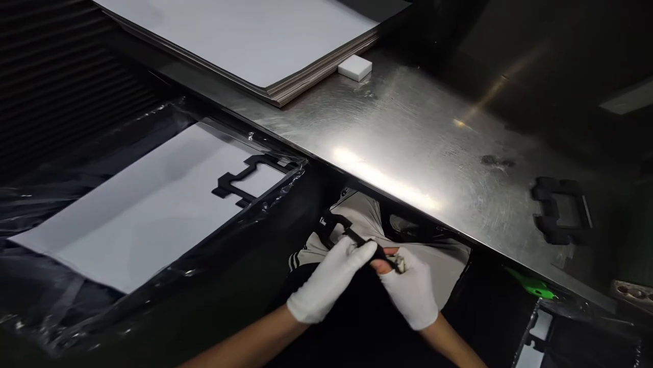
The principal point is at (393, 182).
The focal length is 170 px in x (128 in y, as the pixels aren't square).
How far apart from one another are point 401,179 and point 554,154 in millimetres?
431

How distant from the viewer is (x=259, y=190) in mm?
420

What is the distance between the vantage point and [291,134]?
0.993 ft

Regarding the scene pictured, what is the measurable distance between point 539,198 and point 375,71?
1.736 feet

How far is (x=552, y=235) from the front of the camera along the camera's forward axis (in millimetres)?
349

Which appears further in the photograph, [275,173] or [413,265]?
[275,173]

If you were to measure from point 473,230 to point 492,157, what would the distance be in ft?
0.725

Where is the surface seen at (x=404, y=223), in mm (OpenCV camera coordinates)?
(53, 254, 780)

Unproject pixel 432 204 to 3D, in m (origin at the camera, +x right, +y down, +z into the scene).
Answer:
(0.076, 0.054, 0.321)

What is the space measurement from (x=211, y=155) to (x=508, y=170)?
752 millimetres

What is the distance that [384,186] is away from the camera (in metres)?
0.306

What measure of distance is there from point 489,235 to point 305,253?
0.418m

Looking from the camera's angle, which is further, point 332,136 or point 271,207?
point 271,207

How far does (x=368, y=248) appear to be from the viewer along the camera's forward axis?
240 mm

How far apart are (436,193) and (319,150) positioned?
246 millimetres

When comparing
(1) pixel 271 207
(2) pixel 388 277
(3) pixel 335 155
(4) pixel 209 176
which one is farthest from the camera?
(4) pixel 209 176

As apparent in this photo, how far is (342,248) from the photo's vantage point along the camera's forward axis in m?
0.274

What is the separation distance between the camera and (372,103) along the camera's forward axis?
357 millimetres

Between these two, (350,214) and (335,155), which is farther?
(350,214)

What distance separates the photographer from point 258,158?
0.447 metres

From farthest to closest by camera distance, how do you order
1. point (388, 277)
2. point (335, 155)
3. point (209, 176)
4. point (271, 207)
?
1. point (209, 176)
2. point (271, 207)
3. point (335, 155)
4. point (388, 277)

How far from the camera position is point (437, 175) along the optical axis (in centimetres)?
33.7

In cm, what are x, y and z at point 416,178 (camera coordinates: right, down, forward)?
(4.7, -1.1, 32.6)
